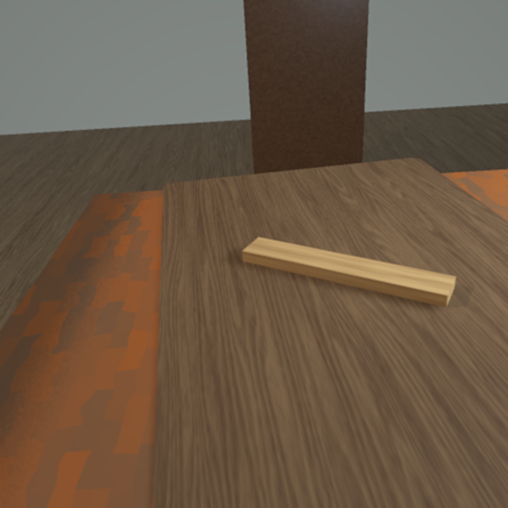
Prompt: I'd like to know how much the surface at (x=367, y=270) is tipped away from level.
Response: 0°.

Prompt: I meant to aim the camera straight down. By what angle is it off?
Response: 62°.

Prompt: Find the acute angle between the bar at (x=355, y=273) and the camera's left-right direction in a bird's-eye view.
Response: 30°.

